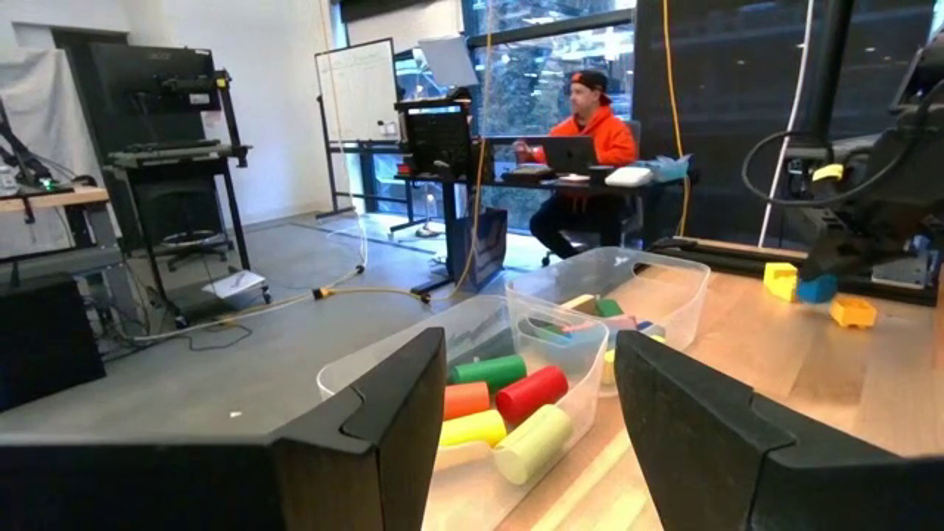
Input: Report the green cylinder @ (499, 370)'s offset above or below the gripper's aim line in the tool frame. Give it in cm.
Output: down 16.6
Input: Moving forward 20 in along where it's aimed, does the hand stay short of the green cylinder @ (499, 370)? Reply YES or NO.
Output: NO.
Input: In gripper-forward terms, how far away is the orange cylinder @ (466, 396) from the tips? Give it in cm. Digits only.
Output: 22.5
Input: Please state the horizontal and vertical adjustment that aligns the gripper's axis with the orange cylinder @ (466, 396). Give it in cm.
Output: left 1.8, down 16.7
